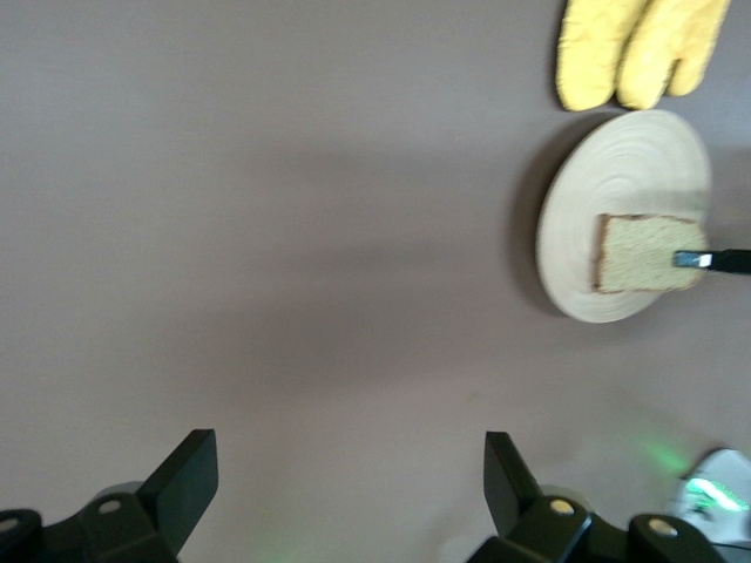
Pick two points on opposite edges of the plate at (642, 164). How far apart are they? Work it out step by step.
True span ≈ 30.2 cm
Edge pixels: (562, 311), (679, 117)
Span in pixels = √((679 - 562)² + (311 - 117)²) = 227 px
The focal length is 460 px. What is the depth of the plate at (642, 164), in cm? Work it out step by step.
Depth = focal length · true span / span in pixels = 460 · 30.2 / 227 = 61.2 cm
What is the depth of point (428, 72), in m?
0.51
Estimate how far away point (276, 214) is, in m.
0.50
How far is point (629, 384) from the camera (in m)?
0.82
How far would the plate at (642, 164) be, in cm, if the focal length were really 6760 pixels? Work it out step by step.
Depth = focal length · true span / span in pixels = 6760 · 30.2 / 227 = 899.3 cm
